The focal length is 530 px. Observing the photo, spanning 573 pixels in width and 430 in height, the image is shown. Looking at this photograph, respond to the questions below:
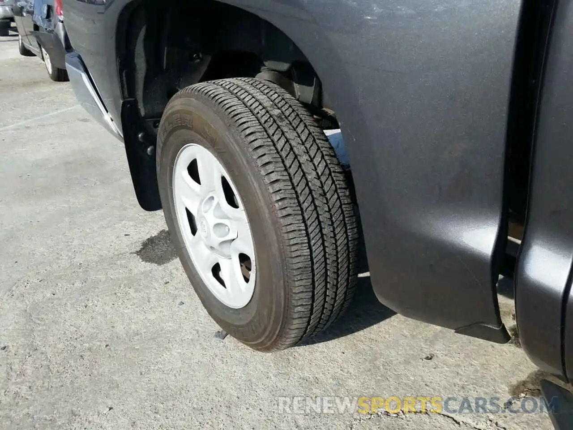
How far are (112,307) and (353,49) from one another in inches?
67.4

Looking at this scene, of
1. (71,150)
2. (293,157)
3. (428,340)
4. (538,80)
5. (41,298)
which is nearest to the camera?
(538,80)

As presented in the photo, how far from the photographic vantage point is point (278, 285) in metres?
1.71

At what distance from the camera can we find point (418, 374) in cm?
198

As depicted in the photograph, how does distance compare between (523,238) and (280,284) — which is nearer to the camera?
(523,238)

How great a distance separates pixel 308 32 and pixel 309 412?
1.25 metres

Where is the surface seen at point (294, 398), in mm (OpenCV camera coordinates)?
(28, 659, 1914)

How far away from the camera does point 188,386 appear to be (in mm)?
1981

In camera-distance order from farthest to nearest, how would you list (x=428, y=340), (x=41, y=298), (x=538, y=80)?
(x=41, y=298)
(x=428, y=340)
(x=538, y=80)

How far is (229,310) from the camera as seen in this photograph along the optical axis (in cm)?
210

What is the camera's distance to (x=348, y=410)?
1.85 m

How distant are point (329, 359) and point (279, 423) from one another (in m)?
0.35

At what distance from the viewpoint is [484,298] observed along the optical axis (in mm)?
1346

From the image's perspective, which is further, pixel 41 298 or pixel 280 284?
pixel 41 298

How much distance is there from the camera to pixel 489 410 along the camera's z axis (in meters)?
1.82

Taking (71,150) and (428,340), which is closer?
(428,340)

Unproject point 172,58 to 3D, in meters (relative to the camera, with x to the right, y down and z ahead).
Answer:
(-0.50, -0.69, 2.34)

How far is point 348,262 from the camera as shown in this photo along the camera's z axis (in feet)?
5.73

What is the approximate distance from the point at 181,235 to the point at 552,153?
1621 mm

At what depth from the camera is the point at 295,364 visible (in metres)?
2.06

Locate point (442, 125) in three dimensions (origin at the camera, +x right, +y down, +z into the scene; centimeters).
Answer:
(36, -21, 123)

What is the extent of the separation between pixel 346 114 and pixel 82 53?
5.38 ft

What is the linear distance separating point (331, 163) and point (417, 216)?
1.35ft
